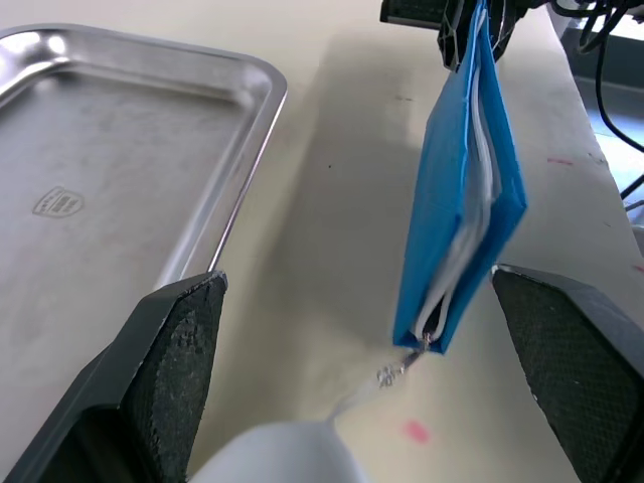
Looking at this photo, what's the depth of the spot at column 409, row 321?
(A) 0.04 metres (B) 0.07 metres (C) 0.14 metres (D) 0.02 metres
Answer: C
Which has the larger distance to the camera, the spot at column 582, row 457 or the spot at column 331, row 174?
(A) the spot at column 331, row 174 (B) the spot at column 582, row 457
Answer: A
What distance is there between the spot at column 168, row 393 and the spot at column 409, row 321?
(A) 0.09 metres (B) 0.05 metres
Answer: A
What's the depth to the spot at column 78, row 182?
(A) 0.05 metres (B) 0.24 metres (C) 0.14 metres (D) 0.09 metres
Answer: B
